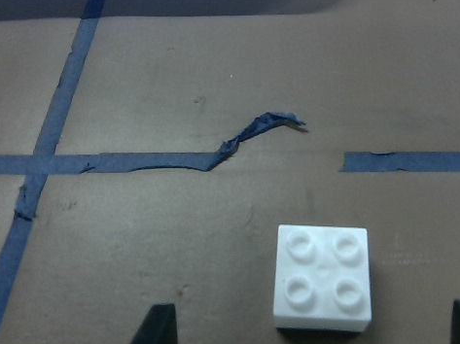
1. Where should a robot be, left or right of the block @ (322, 261), to push it away from the side edge of the picture it's nearest? Answer in JSON.
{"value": "right"}
2. Should the camera pan left to bring the block @ (322, 261) to the centre of the shot? Answer in JSON.
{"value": "no"}
